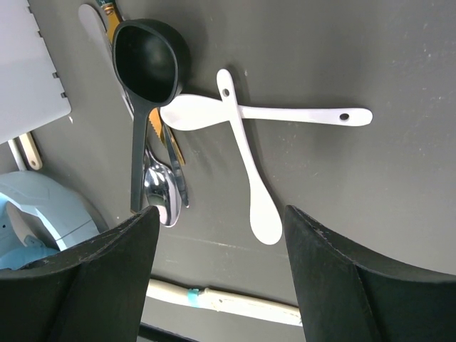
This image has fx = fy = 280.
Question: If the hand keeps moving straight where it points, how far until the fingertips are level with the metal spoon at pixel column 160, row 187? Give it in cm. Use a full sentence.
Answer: In the pointing direction, the distance still to close between the jaws and the metal spoon at pixel column 160, row 187 is 5.6 cm.

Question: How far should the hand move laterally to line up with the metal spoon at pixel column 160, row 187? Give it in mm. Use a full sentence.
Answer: With respect to the gripper tips, the lateral displacement of the metal spoon at pixel column 160, row 187 is 50 mm to the left.

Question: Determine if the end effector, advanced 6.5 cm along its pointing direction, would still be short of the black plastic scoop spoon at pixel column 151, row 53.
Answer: Yep

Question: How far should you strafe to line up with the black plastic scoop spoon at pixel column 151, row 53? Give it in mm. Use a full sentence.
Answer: Seen from the wrist camera, the black plastic scoop spoon at pixel column 151, row 53 is offset from the fingertips by 42 mm to the left.

